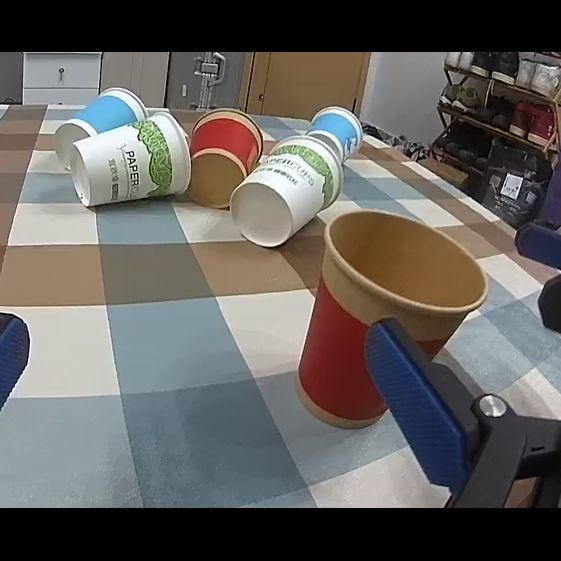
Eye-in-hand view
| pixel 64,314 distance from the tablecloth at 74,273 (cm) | 4.3 |
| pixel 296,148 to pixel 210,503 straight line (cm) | 27.5 |
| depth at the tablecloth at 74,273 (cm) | 24.9 |
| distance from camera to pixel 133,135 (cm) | 31.3 |
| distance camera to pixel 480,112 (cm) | 199.4 |
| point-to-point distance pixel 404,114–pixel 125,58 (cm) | 218.3 |
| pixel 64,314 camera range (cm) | 21.7 |
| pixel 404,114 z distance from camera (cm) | 285.4 |
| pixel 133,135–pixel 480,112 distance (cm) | 227.4 |
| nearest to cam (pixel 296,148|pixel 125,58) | pixel 296,148 |
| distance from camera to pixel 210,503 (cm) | 15.0 |
